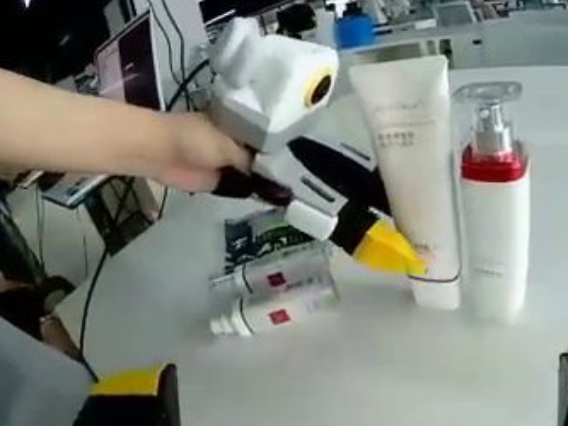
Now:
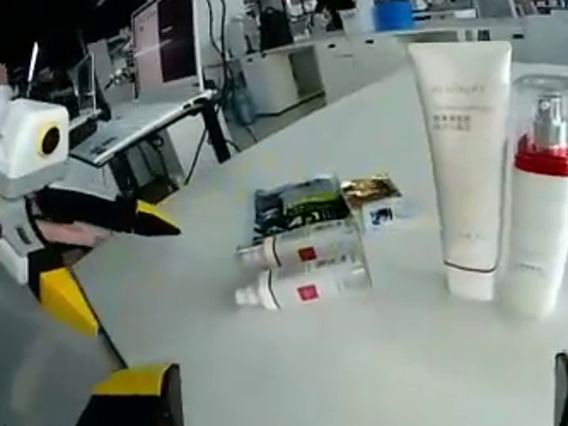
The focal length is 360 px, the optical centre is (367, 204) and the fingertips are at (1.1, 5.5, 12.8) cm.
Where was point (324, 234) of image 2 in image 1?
[292, 258]
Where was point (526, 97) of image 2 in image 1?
[466, 108]
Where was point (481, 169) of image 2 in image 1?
[431, 182]
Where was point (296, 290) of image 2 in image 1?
[267, 315]
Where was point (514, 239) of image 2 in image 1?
[471, 247]
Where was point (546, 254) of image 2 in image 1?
[504, 259]
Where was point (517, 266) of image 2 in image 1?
[477, 273]
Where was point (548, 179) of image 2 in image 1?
[496, 186]
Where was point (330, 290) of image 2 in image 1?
[300, 313]
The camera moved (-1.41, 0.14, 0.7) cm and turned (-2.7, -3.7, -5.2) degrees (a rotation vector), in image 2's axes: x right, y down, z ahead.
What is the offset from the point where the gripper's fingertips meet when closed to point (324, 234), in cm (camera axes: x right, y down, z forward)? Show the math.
In image 1: (292, 258)
Lens distortion: too large to triangulate
Depth ≈ 33.1 cm
Right of the camera = (x − centre x) × depth ÷ focal length = (324 − 367) × 33.1 ÷ 360 = -4.0 cm
Down from the camera = (y − centre y) × depth ÷ focal length = (234 − 204) × 33.1 ÷ 360 = 2.8 cm
From the fingertips = (right, down, depth) − fingertips = (-4.0, 2.8, 33.1) − (1.1, 5.5, 12.8) = (-5.1, -2.7, 20.3) cm
If I closed now, would that point be between the fingertips? no
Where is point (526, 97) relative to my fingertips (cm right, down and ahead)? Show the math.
In image 1: (466, 108)
Lens distortion: too large to triangulate
Depth ≈ 17.5 cm
Right of the camera ≈ 8.6 cm
Down from the camera ≈ -5.8 cm
From the fingertips = (right, down, depth) − fingertips = (8.6, -5.8, 17.5) − (1.1, 5.5, 12.8) = (7.5, -11.3, 4.7) cm
If I closed now, would that point be between the fingertips? no
